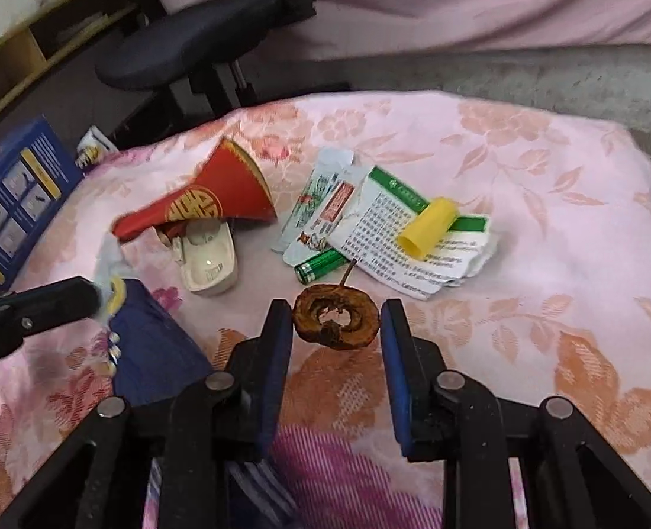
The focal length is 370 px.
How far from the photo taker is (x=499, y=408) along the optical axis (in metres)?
0.068

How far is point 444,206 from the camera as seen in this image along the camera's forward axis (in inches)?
6.32

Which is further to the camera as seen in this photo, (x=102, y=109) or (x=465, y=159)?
(x=102, y=109)

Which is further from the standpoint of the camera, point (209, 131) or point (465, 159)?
point (209, 131)

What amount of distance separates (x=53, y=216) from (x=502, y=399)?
336mm

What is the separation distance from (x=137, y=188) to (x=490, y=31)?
2.831 feet

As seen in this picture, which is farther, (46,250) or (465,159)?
(46,250)

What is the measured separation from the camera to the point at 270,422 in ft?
0.249

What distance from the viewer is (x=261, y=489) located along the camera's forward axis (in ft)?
0.295

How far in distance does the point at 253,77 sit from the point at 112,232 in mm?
1183

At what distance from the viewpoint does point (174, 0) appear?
31.18 inches

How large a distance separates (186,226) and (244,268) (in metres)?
0.036

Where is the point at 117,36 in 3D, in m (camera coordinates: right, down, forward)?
(-0.798, -0.825, 1.000)

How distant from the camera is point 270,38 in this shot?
89.7 cm

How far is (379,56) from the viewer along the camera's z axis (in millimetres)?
939

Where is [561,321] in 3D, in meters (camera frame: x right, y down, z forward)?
(0.094, 0.025, 0.122)

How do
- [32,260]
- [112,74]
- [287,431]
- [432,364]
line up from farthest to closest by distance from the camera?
[112,74], [32,260], [287,431], [432,364]

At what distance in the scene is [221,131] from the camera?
0.268 metres

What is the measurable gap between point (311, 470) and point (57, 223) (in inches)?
10.60

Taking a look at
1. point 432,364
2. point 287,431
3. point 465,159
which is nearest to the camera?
point 432,364

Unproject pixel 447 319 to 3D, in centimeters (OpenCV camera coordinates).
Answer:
(4.9, 2.3, 14.0)

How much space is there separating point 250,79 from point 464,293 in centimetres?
124.9

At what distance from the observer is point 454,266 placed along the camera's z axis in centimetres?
14.9
